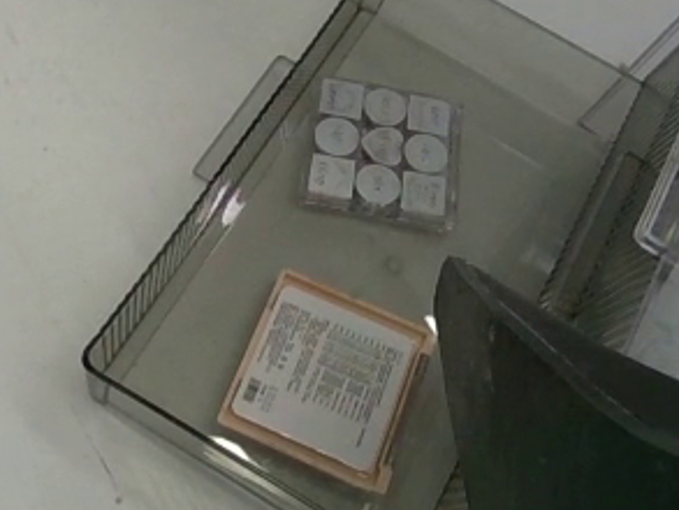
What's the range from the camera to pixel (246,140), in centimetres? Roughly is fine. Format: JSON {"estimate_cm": 38}
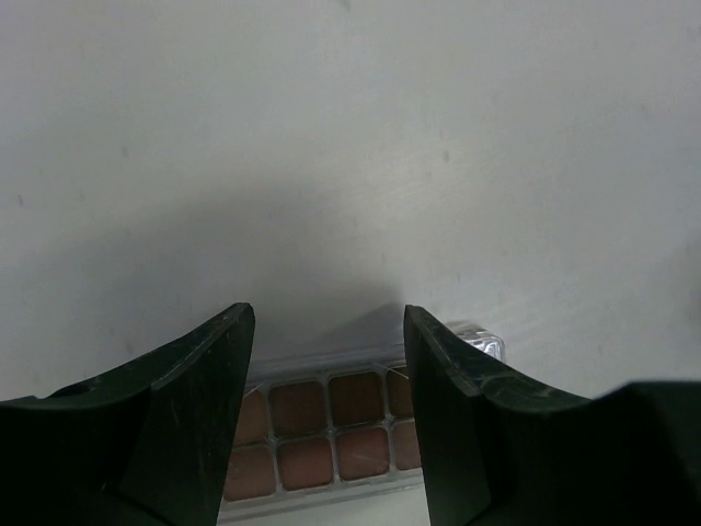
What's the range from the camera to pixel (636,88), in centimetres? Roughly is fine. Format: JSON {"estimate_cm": 16}
